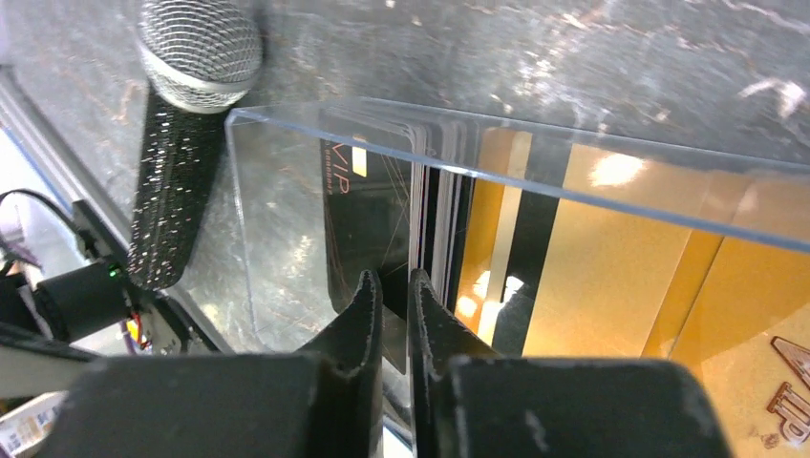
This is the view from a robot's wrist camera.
<question>Figure out whether the black glitter-covered microphone lies left or right of the hand.</question>
<answer>Left</answer>
<question>What depth would a depth sensor at the camera report for the black glitter-covered microphone?</question>
<answer>Around 16.8 cm</answer>
